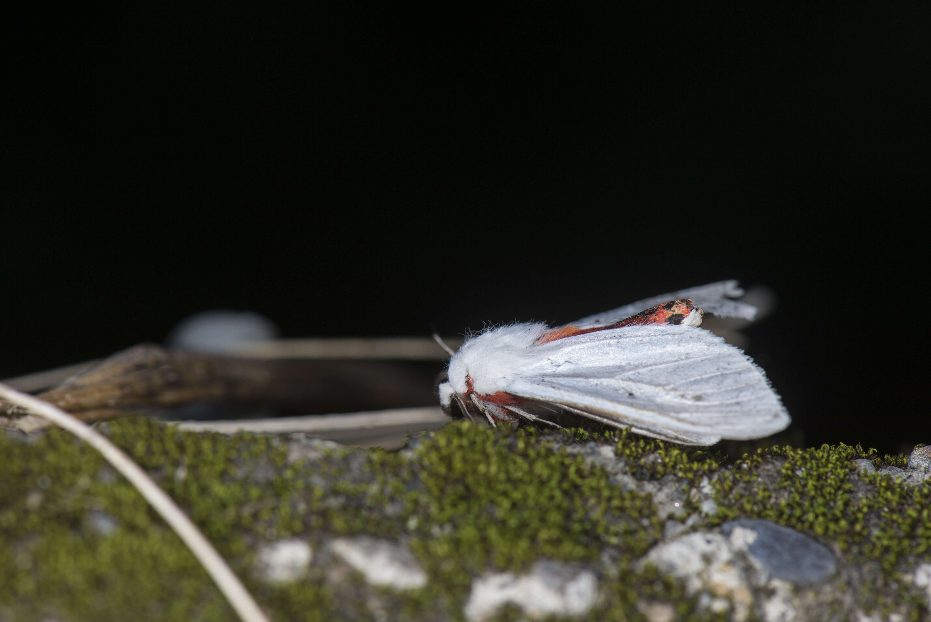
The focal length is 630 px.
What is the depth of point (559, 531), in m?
0.03
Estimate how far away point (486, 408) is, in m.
0.05
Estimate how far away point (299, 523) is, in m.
0.03
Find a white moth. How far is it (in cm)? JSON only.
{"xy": [621, 372], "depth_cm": 4.9}
